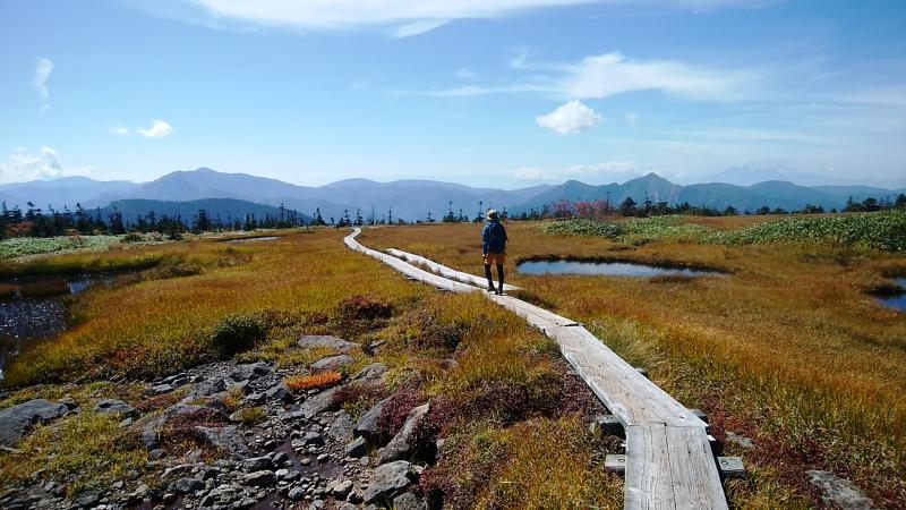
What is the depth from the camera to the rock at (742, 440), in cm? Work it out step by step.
Edges: (726, 435), (754, 446)
True size across the view ≈ 42.2 cm
Size in pixels = √((754 - 726)² + (446 - 435)²) = 30 px
Focal length ≈ 460 px
Depth = focal length × true size / size in pixels = 460 × 42.2 / 30 = 647.1 cm
